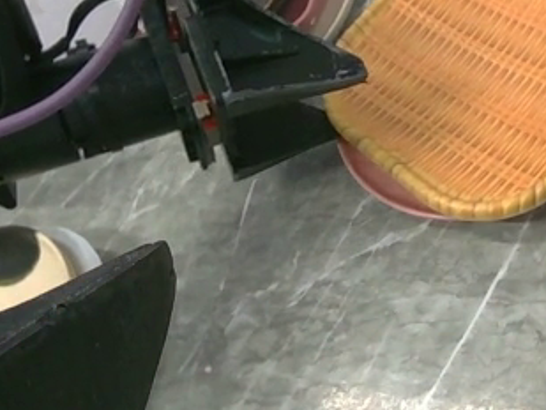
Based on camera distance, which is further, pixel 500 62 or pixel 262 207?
pixel 262 207

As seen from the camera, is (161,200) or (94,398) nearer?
(94,398)

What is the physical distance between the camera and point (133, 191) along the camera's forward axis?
57.4 centimetres

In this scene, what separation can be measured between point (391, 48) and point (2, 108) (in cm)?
23.6

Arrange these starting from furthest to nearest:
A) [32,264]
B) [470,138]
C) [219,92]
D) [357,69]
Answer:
[32,264] > [470,138] > [357,69] > [219,92]

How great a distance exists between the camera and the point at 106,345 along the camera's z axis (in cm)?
12.3

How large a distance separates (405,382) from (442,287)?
0.187 feet

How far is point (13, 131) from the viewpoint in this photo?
0.35 m

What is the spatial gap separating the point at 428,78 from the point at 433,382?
0.19 metres

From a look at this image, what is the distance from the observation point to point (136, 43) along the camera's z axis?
1.217ft

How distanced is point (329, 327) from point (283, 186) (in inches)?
4.47

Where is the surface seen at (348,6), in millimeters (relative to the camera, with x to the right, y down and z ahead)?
(57, -149, 514)

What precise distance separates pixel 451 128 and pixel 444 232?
63 mm

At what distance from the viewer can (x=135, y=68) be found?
370 mm

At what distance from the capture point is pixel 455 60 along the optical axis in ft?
1.42

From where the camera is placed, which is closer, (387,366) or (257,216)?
(387,366)

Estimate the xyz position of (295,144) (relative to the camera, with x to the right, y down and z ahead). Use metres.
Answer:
(0.016, -0.040, 0.454)

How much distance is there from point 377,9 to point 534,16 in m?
0.11

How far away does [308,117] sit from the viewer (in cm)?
45.5

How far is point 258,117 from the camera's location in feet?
1.49

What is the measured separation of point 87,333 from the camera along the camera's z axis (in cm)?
11.6

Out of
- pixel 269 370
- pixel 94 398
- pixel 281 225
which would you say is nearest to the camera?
pixel 94 398

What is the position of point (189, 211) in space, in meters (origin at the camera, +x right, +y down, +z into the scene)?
(-0.059, 0.004, 0.530)
